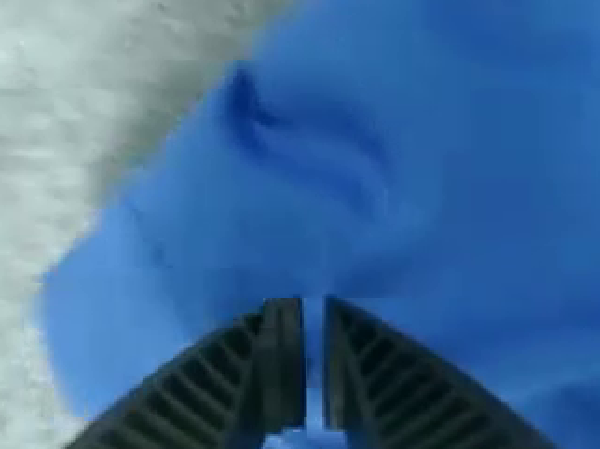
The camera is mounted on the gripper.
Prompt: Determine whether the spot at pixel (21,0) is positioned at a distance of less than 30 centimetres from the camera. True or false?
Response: True

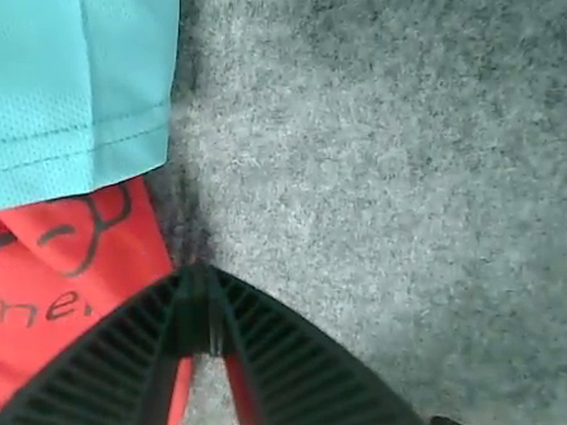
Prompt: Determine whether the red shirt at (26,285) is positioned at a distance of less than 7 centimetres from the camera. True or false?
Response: False

